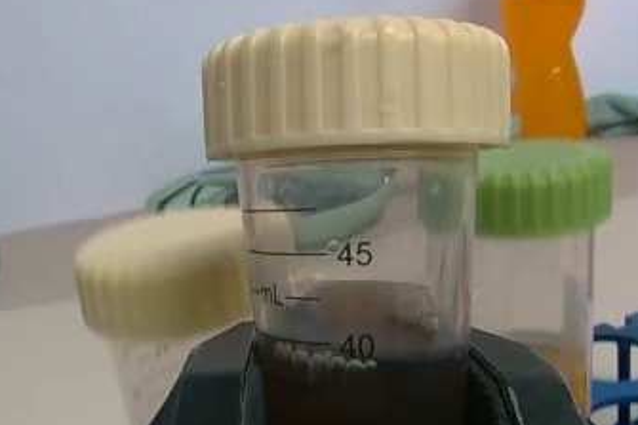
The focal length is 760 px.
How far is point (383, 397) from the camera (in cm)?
7.7
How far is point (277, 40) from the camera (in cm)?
7.1
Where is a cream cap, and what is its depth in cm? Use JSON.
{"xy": [372, 80], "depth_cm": 7.0}
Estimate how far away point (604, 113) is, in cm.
63.8
